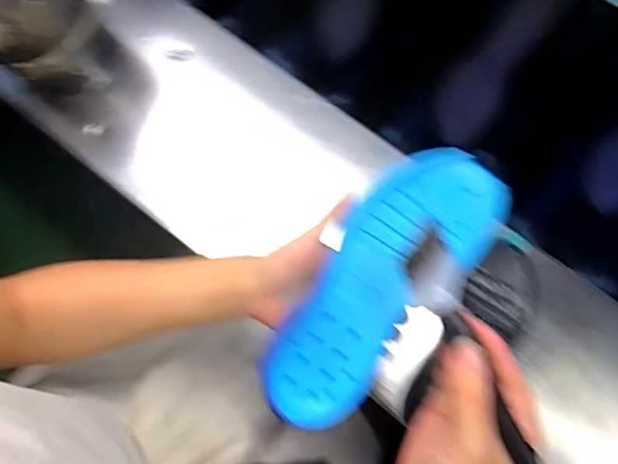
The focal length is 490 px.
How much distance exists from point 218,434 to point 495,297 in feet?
0.97

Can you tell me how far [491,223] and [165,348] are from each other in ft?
0.99

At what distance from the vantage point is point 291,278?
36.9 cm

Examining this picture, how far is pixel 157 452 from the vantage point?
37.3 centimetres

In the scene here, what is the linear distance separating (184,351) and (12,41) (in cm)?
38.9

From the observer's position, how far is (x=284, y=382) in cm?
36.8

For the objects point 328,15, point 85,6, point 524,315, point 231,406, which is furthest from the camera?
point 328,15

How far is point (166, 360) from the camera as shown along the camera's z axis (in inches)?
17.53

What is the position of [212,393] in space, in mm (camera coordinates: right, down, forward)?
(-86, 144, 440)

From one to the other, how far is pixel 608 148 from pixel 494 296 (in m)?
0.25

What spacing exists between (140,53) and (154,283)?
1.132 ft

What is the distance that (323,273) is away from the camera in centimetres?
36.6

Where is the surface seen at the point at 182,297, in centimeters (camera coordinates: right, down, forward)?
(-9.6, 5.0, 37.3)

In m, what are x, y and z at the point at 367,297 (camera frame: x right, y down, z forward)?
(0.043, 0.048, 0.364)

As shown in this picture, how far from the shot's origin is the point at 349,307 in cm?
36.6

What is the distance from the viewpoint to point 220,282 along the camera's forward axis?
374mm

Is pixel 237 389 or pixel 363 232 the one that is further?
pixel 237 389

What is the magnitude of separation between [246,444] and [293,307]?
0.13m

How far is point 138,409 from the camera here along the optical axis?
15.44 inches

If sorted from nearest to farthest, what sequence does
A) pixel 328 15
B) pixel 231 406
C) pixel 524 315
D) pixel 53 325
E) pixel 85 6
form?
pixel 53 325, pixel 231 406, pixel 524 315, pixel 85 6, pixel 328 15

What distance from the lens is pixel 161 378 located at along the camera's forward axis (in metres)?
0.43

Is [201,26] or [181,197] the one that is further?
[181,197]

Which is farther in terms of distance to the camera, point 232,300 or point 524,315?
point 524,315
